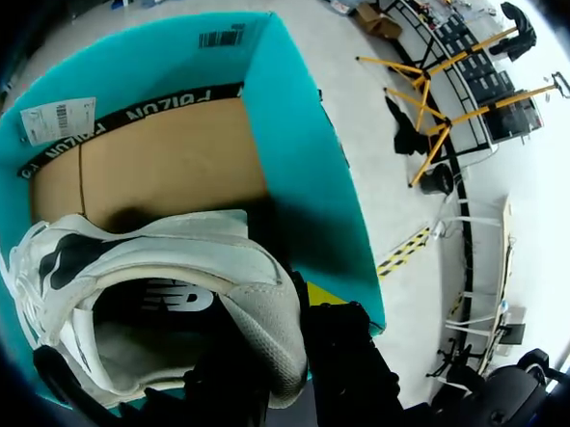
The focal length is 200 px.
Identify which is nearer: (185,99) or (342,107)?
(185,99)

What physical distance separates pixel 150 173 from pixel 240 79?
15.9 cm

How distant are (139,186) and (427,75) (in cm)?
213.0

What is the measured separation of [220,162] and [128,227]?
14.1 centimetres

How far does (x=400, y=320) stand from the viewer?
4.518 feet

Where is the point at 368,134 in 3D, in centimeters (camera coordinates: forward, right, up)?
(136.8, 63.0, 59.7)

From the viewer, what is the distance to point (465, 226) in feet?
6.253

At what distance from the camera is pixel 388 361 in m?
1.317

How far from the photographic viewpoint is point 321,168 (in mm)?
139

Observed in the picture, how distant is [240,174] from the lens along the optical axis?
0.243 metres

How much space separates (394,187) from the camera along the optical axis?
1417mm

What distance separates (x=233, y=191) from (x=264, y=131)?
79 mm

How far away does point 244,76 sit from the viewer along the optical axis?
0.205m

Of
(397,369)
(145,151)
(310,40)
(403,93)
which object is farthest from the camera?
(403,93)

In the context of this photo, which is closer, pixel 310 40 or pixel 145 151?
pixel 145 151

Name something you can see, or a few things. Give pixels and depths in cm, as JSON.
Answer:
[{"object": "teal box", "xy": [292, 129], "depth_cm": 15.7}]

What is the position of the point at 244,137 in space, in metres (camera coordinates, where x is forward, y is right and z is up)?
(0.247, -0.053, 0.098)

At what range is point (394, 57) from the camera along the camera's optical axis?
172.4 cm
